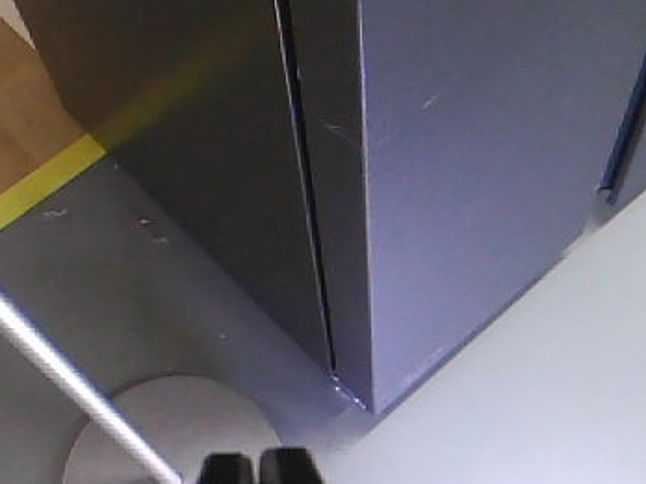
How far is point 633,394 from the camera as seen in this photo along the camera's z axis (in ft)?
3.71

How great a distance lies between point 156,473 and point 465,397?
385 millimetres

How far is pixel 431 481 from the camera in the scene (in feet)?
3.54

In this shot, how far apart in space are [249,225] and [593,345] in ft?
1.54

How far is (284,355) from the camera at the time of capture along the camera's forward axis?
46.51 inches

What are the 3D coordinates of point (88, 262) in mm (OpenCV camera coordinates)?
(-340, 30, 1299)

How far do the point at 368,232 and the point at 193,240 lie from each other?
56.9cm

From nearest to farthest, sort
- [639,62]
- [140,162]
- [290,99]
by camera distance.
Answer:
[290,99] < [639,62] < [140,162]

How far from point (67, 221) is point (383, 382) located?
56.6cm

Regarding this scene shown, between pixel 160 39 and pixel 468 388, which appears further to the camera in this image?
pixel 468 388

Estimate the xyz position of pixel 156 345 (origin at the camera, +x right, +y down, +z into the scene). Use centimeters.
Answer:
(-22.3, 14.0, 120.2)

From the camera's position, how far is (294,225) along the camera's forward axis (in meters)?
0.86

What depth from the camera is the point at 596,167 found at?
1061 mm

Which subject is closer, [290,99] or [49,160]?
[290,99]

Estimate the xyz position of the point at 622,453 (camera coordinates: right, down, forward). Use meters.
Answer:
(0.346, 0.247, 1.092)

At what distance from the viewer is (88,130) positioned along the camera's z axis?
1.39 metres

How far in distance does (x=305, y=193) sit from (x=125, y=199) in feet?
1.91

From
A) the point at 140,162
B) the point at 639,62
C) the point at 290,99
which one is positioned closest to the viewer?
the point at 290,99

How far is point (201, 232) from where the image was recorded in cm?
121.2

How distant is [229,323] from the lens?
4.004ft

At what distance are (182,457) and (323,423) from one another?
179mm

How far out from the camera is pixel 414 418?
112.3 cm

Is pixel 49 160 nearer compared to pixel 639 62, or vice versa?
pixel 639 62
